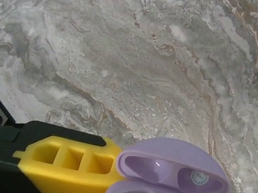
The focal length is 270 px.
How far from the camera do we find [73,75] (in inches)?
16.31

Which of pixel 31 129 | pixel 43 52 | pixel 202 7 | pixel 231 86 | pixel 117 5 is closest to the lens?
pixel 31 129

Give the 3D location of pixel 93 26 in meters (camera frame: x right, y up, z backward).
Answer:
(-0.052, 0.105, -0.426)

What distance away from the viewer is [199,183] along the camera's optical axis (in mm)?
106

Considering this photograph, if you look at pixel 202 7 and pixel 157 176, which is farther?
pixel 202 7

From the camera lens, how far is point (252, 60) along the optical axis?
30.0cm

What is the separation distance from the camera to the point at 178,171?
106 mm

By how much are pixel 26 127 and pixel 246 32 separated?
10.78 inches

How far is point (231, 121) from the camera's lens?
291mm

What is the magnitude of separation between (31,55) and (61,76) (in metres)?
0.080

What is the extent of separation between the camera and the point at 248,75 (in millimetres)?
298

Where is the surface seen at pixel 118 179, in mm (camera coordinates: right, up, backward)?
(-5, -36, -118)

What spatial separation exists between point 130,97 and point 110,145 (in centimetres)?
22.9

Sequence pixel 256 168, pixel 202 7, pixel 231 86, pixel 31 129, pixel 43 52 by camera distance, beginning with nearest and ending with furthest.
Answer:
pixel 31 129
pixel 256 168
pixel 231 86
pixel 202 7
pixel 43 52

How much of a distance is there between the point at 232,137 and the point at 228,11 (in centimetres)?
15.6

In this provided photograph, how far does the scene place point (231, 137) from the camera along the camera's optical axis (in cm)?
28.5

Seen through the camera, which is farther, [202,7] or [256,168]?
[202,7]

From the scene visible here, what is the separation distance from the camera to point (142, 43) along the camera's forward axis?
1.232 ft

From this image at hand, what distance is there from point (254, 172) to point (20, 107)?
1.154ft

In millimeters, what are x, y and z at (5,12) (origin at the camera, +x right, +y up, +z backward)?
(-223, 153, -535)

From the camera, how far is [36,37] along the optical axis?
0.476 metres

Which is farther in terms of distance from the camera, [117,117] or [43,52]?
[43,52]

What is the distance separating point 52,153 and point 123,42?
28.2 centimetres
